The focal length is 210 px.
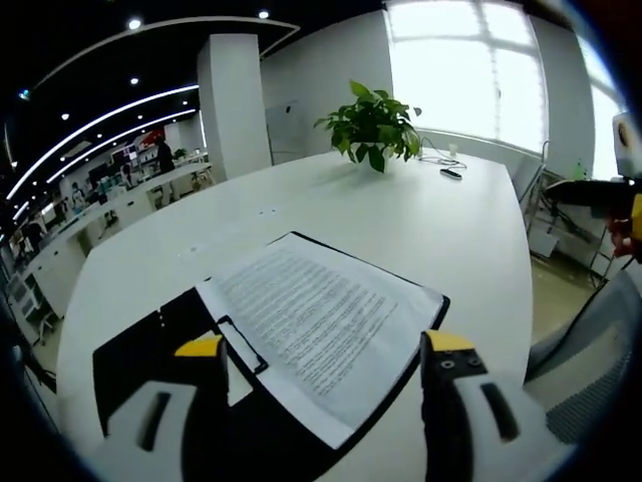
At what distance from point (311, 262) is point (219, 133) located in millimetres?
2605

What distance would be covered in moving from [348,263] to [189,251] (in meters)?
0.349

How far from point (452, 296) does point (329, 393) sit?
0.663 ft

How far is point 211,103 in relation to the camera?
1.986m

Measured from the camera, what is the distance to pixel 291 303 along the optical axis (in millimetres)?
250

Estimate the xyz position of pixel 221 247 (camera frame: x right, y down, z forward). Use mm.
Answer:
(-212, 14, 404)

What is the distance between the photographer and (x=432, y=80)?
1.502 metres

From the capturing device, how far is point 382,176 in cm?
75.8

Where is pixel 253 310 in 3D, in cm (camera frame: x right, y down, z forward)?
(-8.7, 8.7, 24.3)

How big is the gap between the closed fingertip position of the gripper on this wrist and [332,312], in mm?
119

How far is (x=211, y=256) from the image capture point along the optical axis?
0.379 metres

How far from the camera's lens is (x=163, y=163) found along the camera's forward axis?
3.023m

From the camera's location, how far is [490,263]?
28.3 centimetres

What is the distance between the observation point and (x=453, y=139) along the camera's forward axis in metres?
1.682

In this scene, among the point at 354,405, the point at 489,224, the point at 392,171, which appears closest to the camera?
the point at 354,405

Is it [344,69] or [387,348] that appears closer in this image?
[387,348]

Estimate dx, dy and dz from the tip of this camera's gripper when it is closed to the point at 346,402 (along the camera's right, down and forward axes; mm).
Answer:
(17, 81, 27)

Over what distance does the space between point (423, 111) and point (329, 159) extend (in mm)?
1519

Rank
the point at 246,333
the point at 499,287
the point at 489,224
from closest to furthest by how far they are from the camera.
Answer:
the point at 246,333 → the point at 499,287 → the point at 489,224

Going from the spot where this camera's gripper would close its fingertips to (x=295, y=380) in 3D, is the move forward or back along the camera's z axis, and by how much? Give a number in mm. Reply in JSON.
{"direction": "forward", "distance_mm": 50}

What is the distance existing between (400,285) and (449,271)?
0.102 metres

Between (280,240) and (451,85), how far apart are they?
231.2 cm

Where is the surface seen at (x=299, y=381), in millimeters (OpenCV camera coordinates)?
(-22, 131, 165)

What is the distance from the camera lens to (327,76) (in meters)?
2.265

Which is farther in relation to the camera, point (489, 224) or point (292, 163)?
point (292, 163)

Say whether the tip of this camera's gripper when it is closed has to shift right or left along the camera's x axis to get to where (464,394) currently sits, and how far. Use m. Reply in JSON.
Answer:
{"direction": "right", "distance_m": 0.042}

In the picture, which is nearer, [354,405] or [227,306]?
[354,405]
